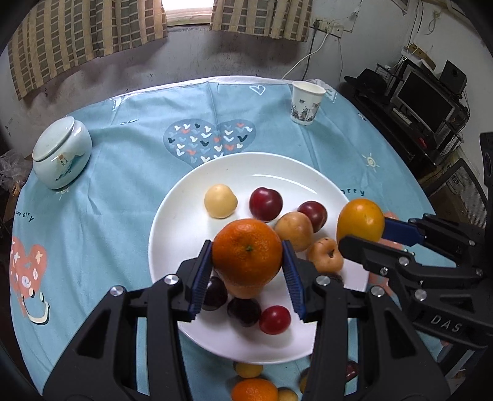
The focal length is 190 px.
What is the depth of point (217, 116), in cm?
34.5
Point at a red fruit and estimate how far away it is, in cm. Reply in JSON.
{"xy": [266, 202], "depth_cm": 21.0}
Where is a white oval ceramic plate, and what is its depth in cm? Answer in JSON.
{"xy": [182, 224], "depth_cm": 20.8}
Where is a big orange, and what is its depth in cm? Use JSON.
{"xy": [362, 219], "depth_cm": 10.8}
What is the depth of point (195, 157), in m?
0.283
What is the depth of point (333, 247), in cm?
19.1
